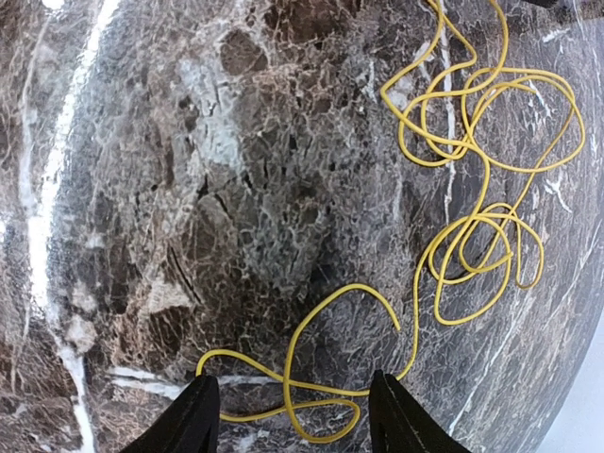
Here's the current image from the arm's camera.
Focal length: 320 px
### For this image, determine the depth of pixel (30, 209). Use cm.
Roughly 7.9 cm.

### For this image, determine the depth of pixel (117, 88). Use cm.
Roughly 8.4 cm.

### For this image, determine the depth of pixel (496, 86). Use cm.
Roughly 14.4 cm.

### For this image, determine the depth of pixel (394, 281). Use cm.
Roughly 13.6 cm.

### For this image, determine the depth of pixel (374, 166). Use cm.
Roughly 12.2 cm.

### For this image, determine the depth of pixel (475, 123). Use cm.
Roughly 13.7 cm.

